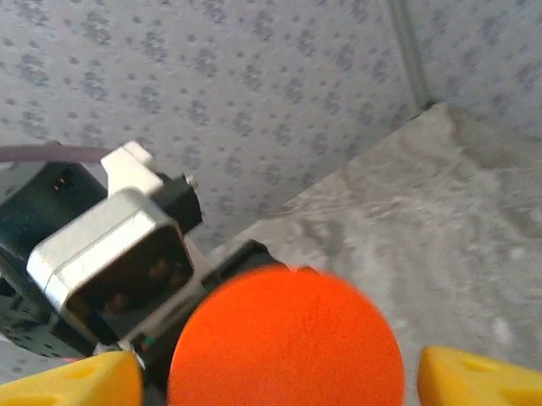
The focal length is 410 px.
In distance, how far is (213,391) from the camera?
0.079m

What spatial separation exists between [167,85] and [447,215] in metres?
0.500

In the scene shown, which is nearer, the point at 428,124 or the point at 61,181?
the point at 61,181

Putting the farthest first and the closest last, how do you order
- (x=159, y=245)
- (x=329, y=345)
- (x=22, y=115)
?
(x=22, y=115)
(x=159, y=245)
(x=329, y=345)

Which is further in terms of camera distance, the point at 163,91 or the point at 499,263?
the point at 163,91

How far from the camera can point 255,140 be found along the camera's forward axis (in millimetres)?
799

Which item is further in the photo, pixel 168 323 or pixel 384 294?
pixel 384 294

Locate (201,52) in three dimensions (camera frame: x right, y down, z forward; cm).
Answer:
(-11.7, -25.3, 69.1)

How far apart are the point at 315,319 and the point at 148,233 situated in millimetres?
62

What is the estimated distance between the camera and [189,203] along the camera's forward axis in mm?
151

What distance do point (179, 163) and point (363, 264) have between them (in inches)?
15.24

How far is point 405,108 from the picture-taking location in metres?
0.878

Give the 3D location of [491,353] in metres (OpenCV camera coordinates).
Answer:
(0.245, 0.167, 0.443)

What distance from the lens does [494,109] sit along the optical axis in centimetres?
69.8

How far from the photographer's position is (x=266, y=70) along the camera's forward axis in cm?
74.3

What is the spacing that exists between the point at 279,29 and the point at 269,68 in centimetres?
6.6

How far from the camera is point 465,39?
0.664 m

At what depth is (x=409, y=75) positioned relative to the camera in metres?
0.837

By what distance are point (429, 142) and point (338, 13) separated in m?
0.285

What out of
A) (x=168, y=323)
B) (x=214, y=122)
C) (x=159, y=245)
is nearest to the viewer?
(x=159, y=245)

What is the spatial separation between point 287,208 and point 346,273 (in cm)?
22.2

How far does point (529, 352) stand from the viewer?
0.426 m

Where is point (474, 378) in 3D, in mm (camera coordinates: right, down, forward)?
(37, 32, 72)
